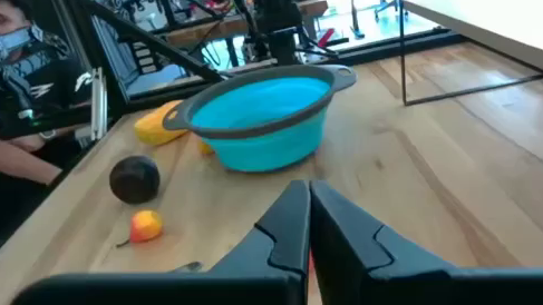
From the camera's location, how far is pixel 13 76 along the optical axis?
774mm

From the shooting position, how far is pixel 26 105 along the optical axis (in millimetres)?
784

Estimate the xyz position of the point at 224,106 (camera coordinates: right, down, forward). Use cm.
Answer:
(-6.7, -6.7, 52.6)

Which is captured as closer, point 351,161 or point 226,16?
point 351,161

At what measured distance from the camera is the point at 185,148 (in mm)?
557

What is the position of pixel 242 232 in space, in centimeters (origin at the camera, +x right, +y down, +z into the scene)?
(-2.8, 7.8, 35.9)

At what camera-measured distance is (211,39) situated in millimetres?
1783

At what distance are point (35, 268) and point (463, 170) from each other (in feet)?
1.47

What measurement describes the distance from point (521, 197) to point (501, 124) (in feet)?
0.46

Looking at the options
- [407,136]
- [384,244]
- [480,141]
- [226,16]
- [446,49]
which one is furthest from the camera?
[226,16]

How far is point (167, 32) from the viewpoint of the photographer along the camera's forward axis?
1.89 meters

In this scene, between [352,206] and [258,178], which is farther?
[258,178]

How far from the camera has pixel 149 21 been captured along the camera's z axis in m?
2.07

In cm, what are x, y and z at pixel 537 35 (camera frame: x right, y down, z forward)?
(17.7, -7.8, 23.1)

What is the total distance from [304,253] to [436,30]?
79.8 centimetres

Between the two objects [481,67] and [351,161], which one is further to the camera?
[481,67]

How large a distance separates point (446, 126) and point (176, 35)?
163.4 centimetres

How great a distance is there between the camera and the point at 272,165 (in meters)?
0.42

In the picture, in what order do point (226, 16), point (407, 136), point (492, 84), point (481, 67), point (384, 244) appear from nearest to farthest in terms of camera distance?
point (384, 244) → point (407, 136) → point (492, 84) → point (481, 67) → point (226, 16)

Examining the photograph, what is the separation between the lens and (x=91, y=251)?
385mm

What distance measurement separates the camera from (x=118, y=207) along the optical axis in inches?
17.69

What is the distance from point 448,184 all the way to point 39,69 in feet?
2.96
